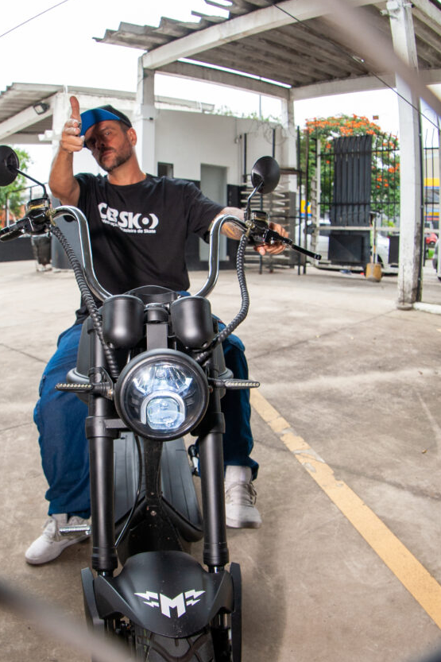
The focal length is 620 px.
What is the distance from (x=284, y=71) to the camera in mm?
13150

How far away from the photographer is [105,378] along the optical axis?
165 centimetres

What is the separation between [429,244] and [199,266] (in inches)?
291

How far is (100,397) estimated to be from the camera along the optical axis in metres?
1.63

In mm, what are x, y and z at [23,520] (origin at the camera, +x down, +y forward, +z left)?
(889, 2857, 923)

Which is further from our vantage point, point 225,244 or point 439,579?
point 225,244

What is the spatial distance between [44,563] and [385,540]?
145 cm

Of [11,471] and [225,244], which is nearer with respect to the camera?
[11,471]

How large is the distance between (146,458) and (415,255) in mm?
7265

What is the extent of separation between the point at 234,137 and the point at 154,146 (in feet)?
8.40

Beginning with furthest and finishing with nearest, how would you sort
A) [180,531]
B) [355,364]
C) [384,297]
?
[384,297] > [355,364] > [180,531]

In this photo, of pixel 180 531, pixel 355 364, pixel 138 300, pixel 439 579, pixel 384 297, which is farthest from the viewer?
pixel 384 297

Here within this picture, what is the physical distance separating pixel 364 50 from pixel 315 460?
10.4 feet

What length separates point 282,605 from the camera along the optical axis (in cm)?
228

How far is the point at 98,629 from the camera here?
151 cm

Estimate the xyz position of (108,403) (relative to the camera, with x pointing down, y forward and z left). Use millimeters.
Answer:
(191, 1630, 297)

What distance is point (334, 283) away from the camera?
11957 millimetres

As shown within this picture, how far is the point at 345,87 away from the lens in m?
13.4

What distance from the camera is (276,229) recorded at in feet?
7.61

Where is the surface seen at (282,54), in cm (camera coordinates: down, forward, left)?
(-518, 1185, -115)

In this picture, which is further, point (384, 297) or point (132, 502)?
point (384, 297)

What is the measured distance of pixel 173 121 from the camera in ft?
43.6

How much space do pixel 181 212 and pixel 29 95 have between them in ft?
40.6
